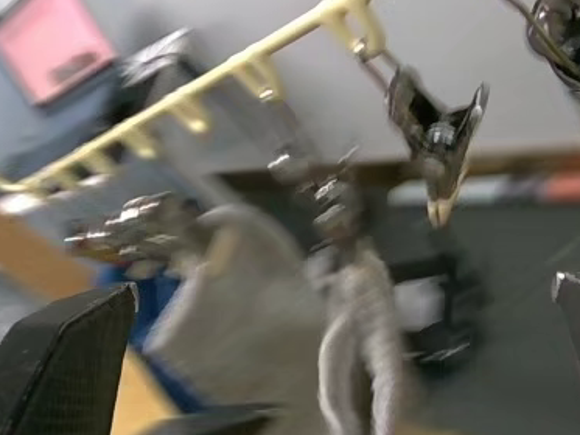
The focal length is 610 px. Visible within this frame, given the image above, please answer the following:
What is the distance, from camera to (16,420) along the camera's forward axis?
2.49 inches

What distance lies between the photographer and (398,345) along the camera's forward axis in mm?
180

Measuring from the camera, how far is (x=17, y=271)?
56.6cm

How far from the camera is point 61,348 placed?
0.074 m

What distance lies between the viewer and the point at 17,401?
0.065 metres
